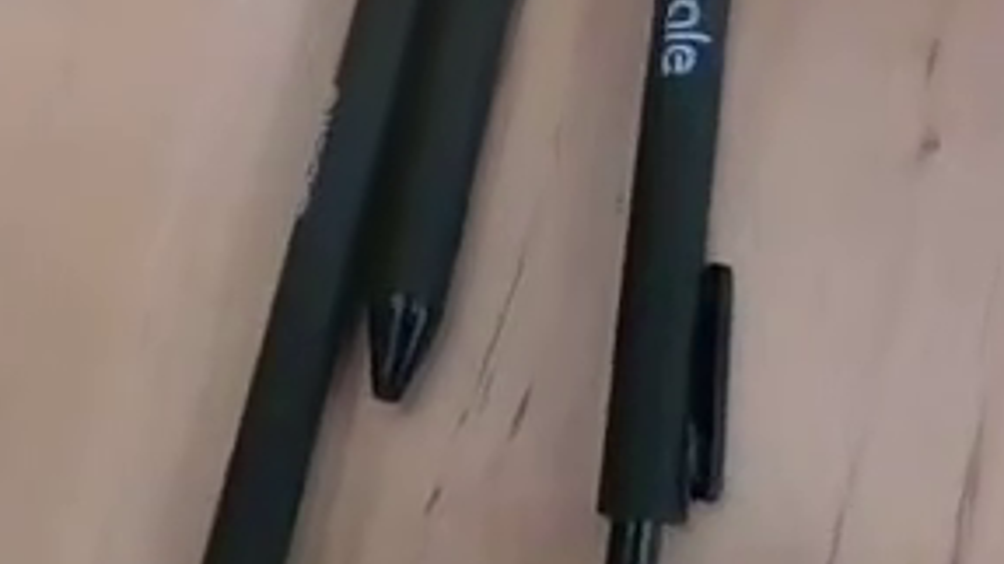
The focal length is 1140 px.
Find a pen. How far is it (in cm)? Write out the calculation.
Location: (449, 89)
Edge pixels: (405, 88), (490, 107)
Apparent span = √((490 − 405)² + (107 − 88)²) = 87 px
True span ≈ 1.2 cm
Depth = focal length × true span / apparent span = 1140 × 1.2 / 87 = 15.7 cm
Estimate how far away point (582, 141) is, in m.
0.155
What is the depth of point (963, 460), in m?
0.141
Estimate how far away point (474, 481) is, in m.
0.149
